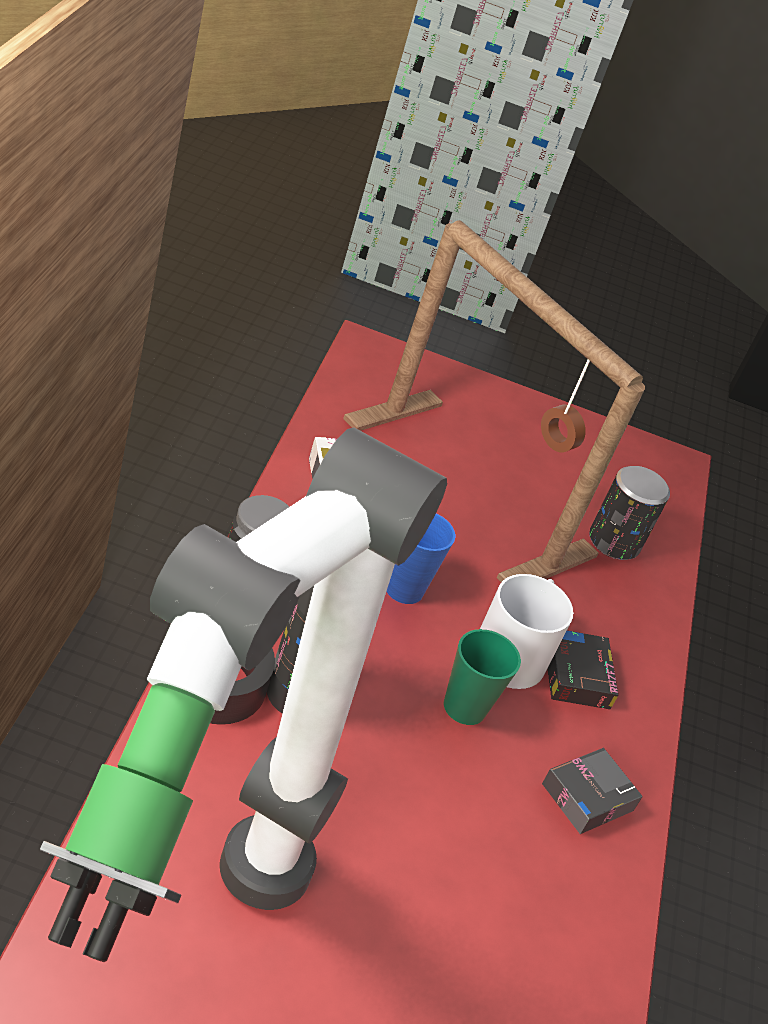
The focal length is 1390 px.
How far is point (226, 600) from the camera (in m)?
0.885
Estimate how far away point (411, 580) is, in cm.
165.4
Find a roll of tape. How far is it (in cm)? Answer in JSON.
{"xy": [571, 423], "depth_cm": 170.0}
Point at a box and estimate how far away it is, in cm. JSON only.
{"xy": [583, 671], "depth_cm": 164.0}
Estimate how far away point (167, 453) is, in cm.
293.6
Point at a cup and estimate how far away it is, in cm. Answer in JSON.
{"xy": [422, 563], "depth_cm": 163.0}
